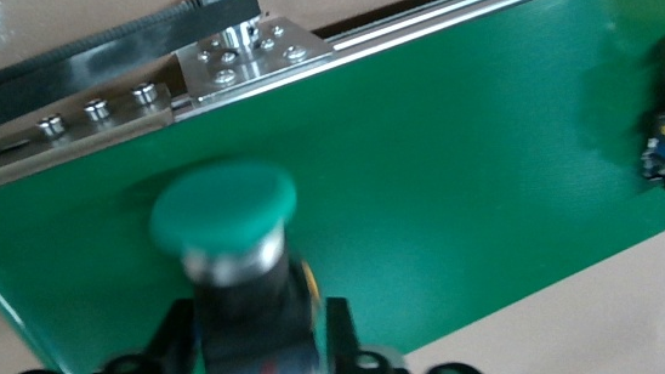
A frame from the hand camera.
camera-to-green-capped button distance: 14 centimetres
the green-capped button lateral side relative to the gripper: left
